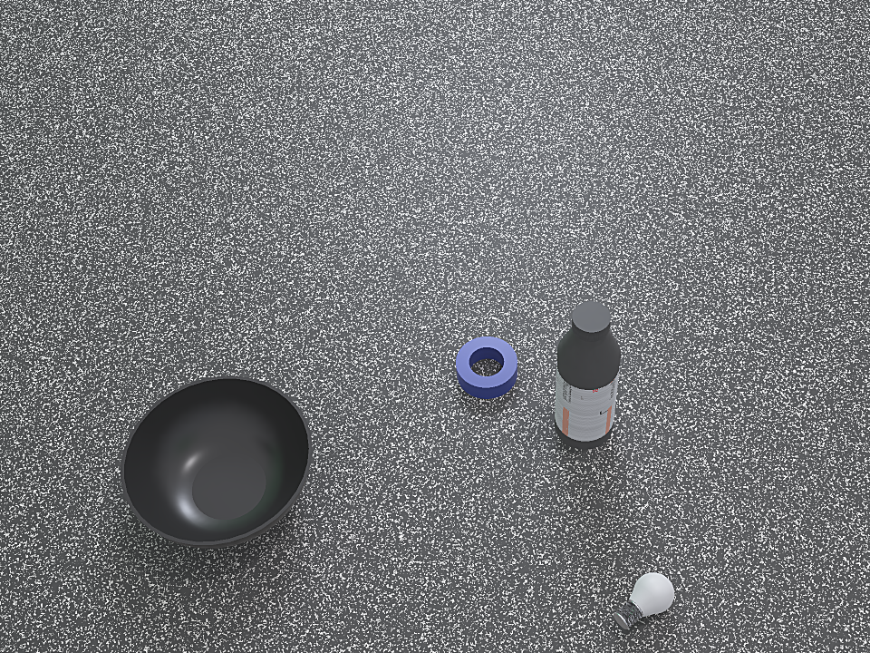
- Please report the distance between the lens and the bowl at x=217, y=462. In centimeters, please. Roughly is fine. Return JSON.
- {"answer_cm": 108}
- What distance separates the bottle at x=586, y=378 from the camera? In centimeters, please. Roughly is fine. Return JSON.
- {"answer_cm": 98}
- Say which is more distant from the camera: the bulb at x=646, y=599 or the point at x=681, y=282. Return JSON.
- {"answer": "point at x=681, y=282"}
